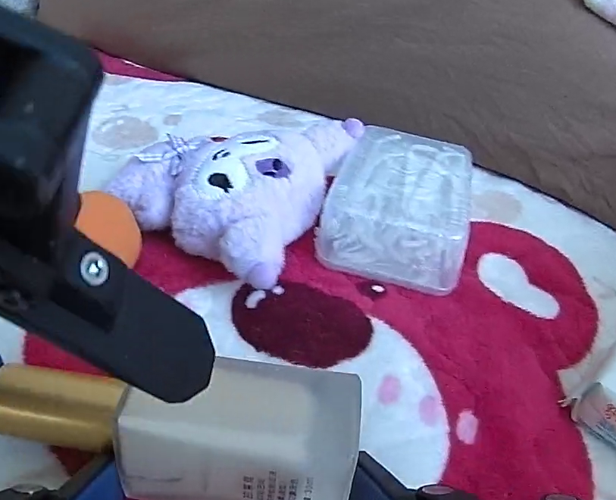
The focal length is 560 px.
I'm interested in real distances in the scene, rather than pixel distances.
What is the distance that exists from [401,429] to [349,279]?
7.4 cm

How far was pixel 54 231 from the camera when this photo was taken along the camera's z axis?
0.07 m

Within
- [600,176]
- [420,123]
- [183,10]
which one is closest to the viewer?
[600,176]

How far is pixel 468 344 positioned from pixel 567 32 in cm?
20.1

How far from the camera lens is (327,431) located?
118 millimetres

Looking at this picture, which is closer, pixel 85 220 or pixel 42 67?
pixel 42 67

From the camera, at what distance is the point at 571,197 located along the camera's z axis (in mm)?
285

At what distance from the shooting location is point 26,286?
69mm

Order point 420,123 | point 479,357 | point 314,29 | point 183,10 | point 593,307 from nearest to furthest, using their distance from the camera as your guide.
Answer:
point 479,357 → point 593,307 → point 420,123 → point 314,29 → point 183,10

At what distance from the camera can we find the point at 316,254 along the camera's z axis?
23.4 centimetres

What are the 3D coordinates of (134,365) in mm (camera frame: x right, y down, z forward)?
(-30, 20, 94)

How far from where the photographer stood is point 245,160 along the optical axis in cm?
23.3

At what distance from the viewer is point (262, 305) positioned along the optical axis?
211 mm

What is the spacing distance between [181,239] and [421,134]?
16.3cm

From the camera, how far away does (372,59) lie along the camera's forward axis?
328 millimetres

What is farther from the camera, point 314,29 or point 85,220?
point 314,29

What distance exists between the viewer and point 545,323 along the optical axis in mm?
215

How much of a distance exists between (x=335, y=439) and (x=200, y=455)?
0.03m

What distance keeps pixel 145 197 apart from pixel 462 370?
146 millimetres

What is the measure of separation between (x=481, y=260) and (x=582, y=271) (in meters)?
0.05

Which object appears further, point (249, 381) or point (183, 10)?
point (183, 10)

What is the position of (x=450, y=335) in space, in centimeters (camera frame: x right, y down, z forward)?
(5.4, 3.1, 20.5)

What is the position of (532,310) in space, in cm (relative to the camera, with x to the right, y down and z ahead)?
(9.4, 2.2, 22.1)
